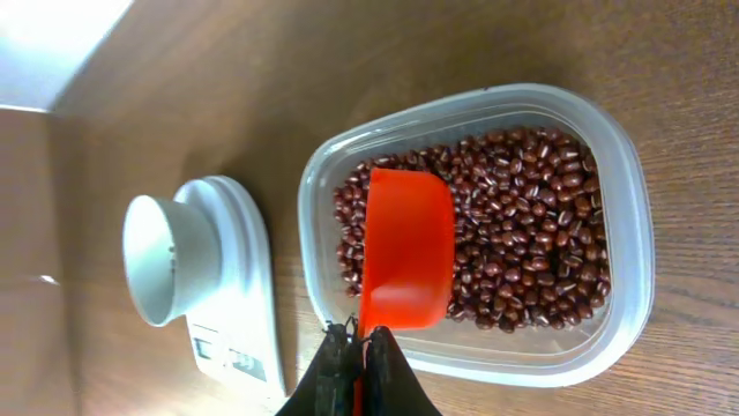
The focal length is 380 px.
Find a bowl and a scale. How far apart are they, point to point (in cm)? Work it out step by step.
Bowl: at (539, 357), depth ≈ 14.4 cm
Scale: at (232, 327), depth ≈ 37.3 cm
Gap across the image ≈ 21.0 cm
Depth gap = 37.3 − 14.4 = 22.9 cm
Total distance = √(gap across the image² + depth gap²) = √(21.0² + 22.9²) = 31.1 cm
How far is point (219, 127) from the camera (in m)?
0.411
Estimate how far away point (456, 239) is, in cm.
19.4
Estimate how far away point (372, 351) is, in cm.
7.7
